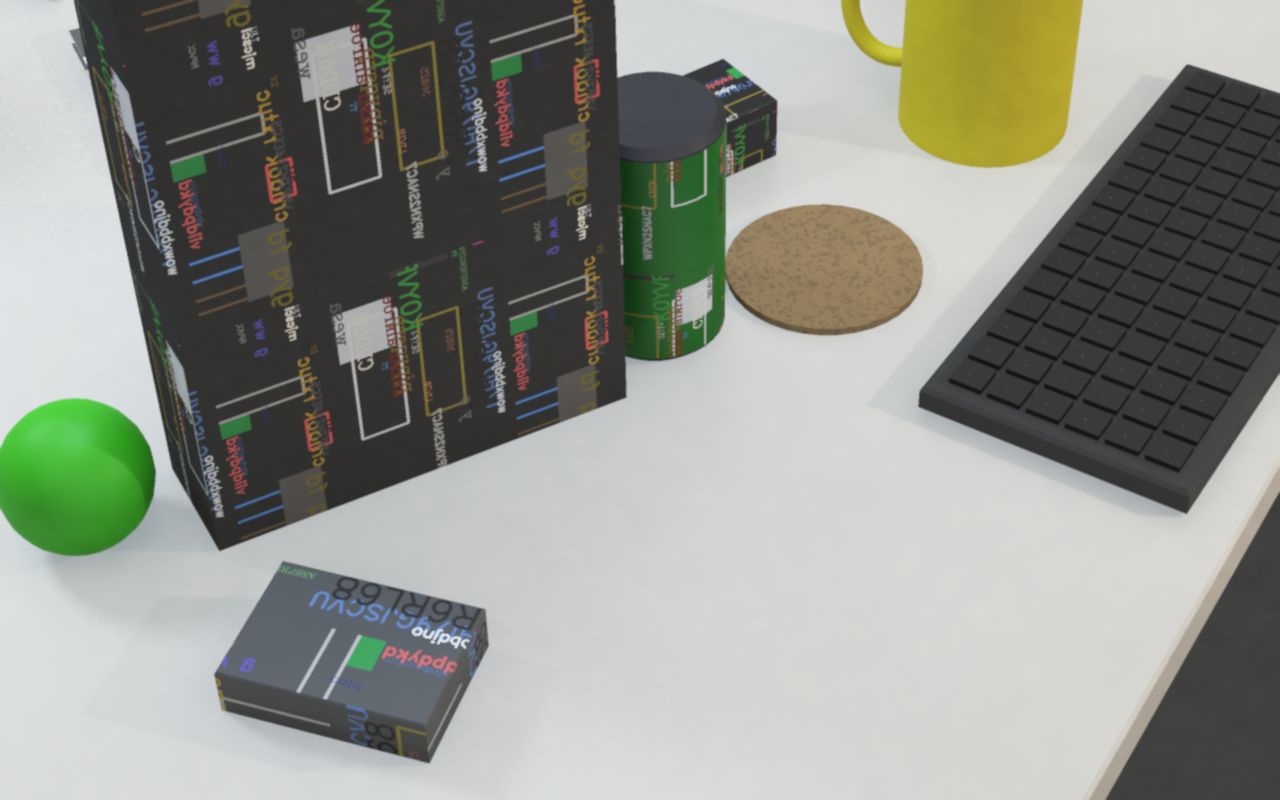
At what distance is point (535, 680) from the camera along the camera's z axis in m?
0.957

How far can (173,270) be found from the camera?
910 mm

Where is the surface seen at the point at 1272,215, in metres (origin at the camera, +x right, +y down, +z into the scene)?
(0.306, -0.089, 1.144)

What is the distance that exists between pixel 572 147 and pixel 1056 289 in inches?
10.43

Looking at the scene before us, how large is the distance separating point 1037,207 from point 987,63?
0.251 feet

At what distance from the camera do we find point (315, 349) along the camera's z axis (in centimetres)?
97.0

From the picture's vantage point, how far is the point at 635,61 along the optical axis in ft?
4.201

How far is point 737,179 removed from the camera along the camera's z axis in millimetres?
1201

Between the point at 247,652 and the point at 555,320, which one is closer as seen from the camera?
the point at 247,652

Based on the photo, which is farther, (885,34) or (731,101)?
(885,34)

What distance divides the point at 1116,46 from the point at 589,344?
1.323 ft

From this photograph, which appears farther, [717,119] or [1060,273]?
[1060,273]

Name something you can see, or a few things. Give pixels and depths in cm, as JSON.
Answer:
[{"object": "coaster", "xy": [824, 269], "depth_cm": 114.0}, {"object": "ball", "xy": [75, 477], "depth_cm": 96.8}]

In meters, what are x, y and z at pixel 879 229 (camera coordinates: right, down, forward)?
(0.118, -0.084, 1.162)

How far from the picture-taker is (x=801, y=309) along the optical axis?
111.9 cm

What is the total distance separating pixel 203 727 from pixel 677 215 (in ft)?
0.986

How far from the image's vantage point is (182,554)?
39.86 inches

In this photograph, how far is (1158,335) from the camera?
108.1 centimetres
